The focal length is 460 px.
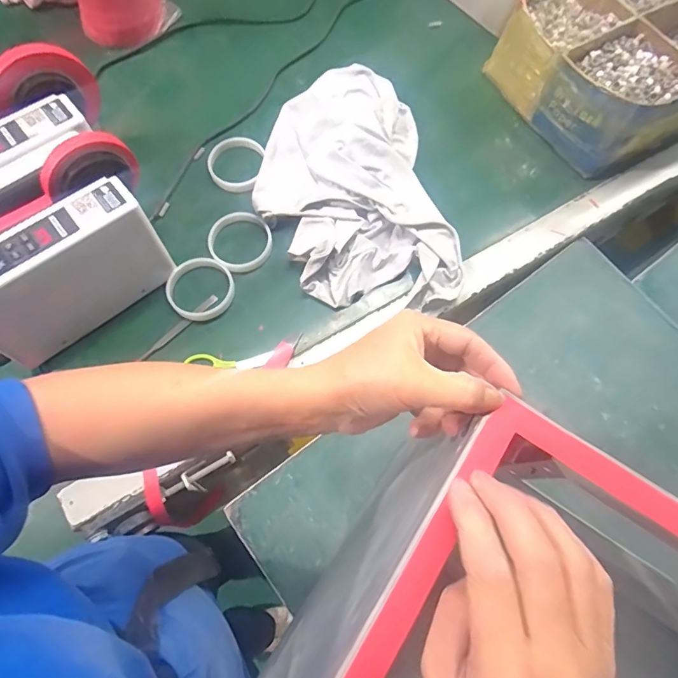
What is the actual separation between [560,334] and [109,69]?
777 millimetres

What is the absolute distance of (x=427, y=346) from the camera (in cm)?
26.1

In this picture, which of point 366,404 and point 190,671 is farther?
point 190,671

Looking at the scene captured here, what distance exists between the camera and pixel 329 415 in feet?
0.84

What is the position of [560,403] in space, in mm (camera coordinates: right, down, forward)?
(277, 81, 579)

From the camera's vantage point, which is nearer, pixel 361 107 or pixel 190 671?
pixel 190 671

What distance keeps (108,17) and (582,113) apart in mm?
709

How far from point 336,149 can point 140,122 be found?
300mm

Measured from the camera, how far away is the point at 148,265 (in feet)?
1.86

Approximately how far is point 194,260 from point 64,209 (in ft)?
0.53

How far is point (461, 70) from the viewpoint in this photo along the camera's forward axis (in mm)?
753

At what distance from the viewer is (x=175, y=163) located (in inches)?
26.03

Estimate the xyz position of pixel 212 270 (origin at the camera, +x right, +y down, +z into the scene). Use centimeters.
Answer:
(-16.3, -8.8, 59.7)

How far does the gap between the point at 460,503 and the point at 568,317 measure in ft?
1.60

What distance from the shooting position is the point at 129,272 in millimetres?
563

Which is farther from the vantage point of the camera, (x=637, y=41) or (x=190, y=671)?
(x=637, y=41)

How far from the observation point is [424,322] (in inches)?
10.23

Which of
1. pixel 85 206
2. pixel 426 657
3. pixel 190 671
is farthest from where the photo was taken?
pixel 85 206

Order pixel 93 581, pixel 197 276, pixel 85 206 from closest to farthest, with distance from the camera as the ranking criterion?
pixel 93 581, pixel 85 206, pixel 197 276

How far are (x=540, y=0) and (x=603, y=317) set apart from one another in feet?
1.56

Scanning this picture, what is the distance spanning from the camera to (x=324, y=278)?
60.0 centimetres

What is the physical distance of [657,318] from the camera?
612 mm

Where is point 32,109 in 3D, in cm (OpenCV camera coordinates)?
(-34.6, -25.8, 52.0)
